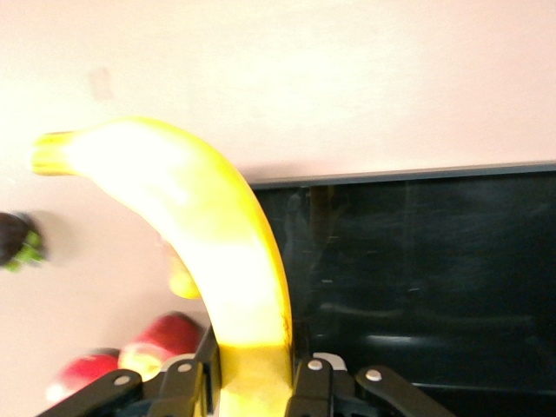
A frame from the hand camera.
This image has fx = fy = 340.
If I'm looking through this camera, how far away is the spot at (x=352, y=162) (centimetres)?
About 31 centimetres

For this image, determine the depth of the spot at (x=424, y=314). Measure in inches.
About 13 inches

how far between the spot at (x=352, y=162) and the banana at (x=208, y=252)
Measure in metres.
About 0.22 metres

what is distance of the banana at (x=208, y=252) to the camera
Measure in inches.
About 4 inches

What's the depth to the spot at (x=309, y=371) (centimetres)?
About 11 centimetres

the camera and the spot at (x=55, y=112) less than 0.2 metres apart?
No

